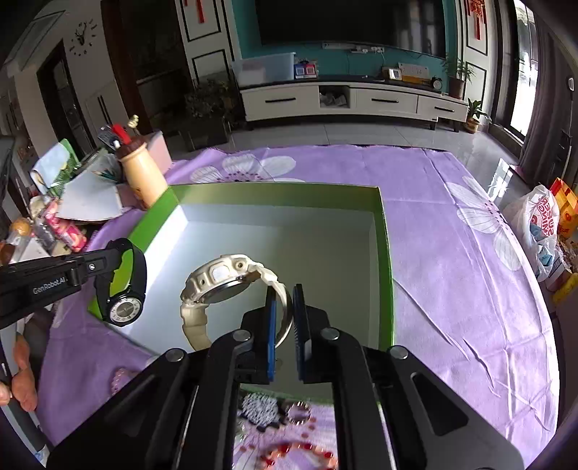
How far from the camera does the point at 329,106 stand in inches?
60.59

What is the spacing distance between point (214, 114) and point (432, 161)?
171.4cm

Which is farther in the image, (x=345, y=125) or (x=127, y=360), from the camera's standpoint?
(x=345, y=125)

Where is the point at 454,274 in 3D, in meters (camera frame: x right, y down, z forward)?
(0.209, 0.049, 0.213)

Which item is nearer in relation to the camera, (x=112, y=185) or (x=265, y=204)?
(x=265, y=204)

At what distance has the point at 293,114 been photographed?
1598 millimetres

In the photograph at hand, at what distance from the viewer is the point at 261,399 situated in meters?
0.159

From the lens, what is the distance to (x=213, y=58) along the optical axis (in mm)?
1423

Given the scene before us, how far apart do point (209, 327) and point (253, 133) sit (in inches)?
69.58

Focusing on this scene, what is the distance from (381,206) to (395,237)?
89 millimetres

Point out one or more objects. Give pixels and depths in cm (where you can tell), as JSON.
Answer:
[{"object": "black watch", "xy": [125, 286]}, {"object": "cream watch", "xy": [217, 280], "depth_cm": 10.3}, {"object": "purple flowered cloth", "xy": [452, 231], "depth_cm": 25.6}, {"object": "white bag", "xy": [538, 224]}]

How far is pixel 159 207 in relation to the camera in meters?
0.265

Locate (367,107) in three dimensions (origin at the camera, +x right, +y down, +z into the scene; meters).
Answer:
(0.652, -1.018, 1.490)

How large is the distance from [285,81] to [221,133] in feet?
2.109

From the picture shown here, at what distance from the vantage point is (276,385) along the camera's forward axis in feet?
0.545

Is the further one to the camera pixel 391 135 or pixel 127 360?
pixel 391 135

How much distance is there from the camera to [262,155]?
448 mm

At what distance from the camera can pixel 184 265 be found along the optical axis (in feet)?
0.893
